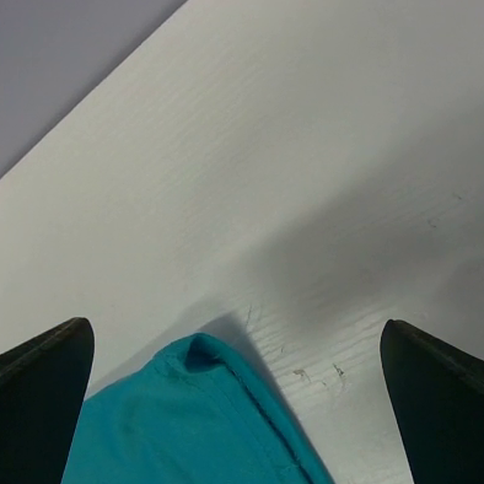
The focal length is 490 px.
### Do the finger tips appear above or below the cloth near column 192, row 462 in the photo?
In the photo, the finger tips are above the cloth near column 192, row 462.

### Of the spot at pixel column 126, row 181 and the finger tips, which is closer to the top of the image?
The spot at pixel column 126, row 181 is closer to the top edge than the finger tips.

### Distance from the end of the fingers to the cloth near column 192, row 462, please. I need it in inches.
About 4 inches straight-line.

